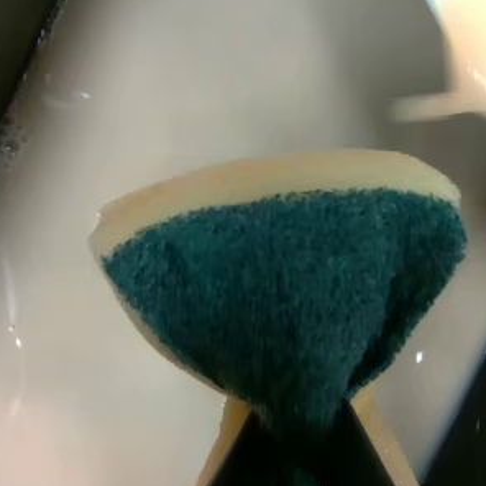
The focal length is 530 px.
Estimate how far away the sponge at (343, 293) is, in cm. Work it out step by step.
True span ≈ 4.5 cm
Endpoints: (201, 377), (462, 224)
Apparent span = √((462 - 201)² + (377 - 224)²) = 303 px
Distance from the camera = focal length · true span / apparent span = 530 · 4.5 / 303 = 7.9 cm
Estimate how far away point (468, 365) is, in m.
0.19
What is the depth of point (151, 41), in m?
0.14
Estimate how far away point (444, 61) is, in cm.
16.8
